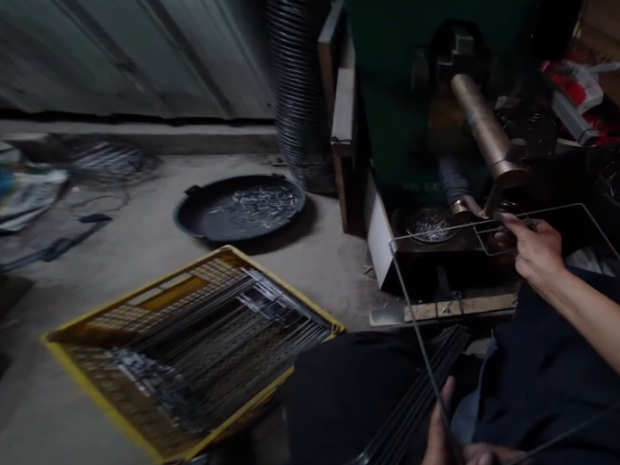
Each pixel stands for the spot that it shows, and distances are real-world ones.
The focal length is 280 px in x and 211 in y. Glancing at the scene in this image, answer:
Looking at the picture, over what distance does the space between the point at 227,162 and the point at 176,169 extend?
18.5cm

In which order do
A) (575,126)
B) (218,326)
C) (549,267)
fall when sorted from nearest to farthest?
(549,267) < (575,126) < (218,326)

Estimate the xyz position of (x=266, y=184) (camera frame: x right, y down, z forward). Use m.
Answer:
(-0.165, -0.269, 1.422)

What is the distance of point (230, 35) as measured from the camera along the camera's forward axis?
3.471ft

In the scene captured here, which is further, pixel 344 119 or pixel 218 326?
pixel 218 326

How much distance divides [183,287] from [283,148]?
2.047ft

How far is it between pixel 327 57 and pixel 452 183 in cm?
35.3

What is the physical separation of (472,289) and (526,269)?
75.4 cm

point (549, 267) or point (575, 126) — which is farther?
point (575, 126)

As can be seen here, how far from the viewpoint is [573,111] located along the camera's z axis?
305 mm

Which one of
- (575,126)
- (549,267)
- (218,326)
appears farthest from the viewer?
(218,326)

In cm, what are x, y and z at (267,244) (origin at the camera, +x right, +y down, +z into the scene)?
(-16.0, 6.5, 152.9)

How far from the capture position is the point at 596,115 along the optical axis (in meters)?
0.536

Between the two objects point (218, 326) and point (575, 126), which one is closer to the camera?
point (575, 126)

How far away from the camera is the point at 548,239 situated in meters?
0.273

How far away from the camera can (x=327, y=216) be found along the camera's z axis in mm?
1277

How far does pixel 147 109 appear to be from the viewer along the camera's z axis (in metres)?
1.462

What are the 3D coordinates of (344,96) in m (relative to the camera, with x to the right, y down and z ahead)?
(0.038, -0.269, 0.436)

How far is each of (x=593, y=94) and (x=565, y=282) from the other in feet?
2.097

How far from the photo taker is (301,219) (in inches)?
53.81

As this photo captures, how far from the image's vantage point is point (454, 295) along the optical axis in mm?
813

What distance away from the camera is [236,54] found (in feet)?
3.683

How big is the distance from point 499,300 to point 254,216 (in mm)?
1025
